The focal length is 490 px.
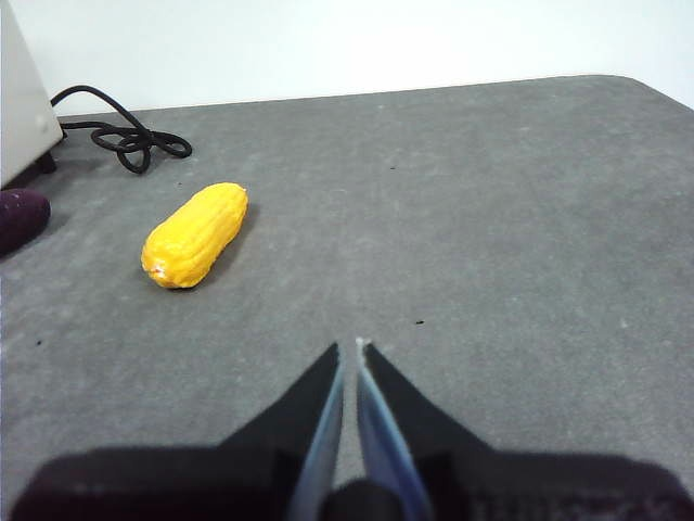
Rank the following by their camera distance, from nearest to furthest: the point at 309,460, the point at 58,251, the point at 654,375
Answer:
1. the point at 309,460
2. the point at 654,375
3. the point at 58,251

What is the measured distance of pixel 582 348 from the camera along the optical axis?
282mm

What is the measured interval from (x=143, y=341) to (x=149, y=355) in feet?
0.049

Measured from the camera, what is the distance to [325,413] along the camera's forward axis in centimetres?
9.1

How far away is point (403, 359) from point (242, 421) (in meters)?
0.095

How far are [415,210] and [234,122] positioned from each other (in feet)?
1.155

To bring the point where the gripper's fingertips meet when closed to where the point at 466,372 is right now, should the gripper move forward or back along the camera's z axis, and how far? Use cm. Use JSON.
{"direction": "forward", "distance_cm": 13.8}

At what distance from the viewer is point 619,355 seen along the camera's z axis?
0.276 m

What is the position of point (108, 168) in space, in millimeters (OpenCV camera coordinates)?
(-279, -102, 554)

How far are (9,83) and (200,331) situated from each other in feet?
1.193

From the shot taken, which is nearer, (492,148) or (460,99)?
(492,148)

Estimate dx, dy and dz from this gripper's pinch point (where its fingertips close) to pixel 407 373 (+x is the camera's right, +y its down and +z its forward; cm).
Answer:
(2.9, 3.9, 14.0)

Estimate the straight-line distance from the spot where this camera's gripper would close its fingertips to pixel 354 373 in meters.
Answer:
0.147

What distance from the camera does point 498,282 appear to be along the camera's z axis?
337mm

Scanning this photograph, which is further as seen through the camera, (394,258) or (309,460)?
(394,258)

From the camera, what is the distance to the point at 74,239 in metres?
0.425

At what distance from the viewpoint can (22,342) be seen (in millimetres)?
317

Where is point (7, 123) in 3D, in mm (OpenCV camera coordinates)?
(-337, -131, 472)

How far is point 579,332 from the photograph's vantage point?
292 millimetres

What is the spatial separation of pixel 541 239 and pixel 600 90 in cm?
41.5

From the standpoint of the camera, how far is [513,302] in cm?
31.9

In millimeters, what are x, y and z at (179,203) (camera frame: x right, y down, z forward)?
(-170, -53, 471)

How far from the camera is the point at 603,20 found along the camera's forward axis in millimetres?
699

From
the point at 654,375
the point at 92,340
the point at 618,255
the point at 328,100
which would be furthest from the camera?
the point at 328,100

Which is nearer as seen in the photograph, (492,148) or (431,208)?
(431,208)

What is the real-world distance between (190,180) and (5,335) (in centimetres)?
24.0

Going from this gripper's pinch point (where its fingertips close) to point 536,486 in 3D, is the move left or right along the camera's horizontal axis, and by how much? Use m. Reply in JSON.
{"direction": "right", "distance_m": 0.020}
